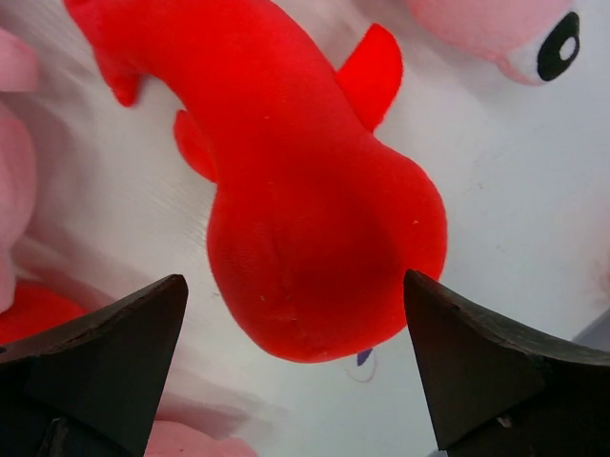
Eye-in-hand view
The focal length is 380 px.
**How far is pixel [164, 397] from me, looking through this camera (meters)? Use a full sentence.**
The camera sees pixel [164, 397] at a depth of 0.292 meters.

**Which is the closer of the two, pixel [116, 202] or pixel [392, 187]? Use a full sentence.**
Out of pixel [116, 202] and pixel [392, 187], closest to the camera is pixel [392, 187].

**Work out how far pixel [255, 49] is from the camera's viewpoint. I need it in meters. Use a full sentence.**
The distance from the camera to pixel [255, 49] is 0.146 meters.

**If you measured straight from pixel [164, 397] to pixel [255, 49] with a ruler, what would you get (meters)? Use a full sentence.**
Pixel [164, 397] and pixel [255, 49] sit about 0.265 meters from each other.

**Pixel [374, 350] — depth (meters)? Use a full sentence.**
The distance between the lens and pixel [374, 350] is 0.308 meters.

**Verify: pixel [539, 109] has smaller depth from the camera than pixel [218, 384].**
Yes

**Roughly how far is pixel [539, 109] from pixel [374, 350] in the actual scene (meters)? Tell me briefly.**
Straight-line distance, pixel [539, 109] to pixel [374, 350]: 0.212 meters.

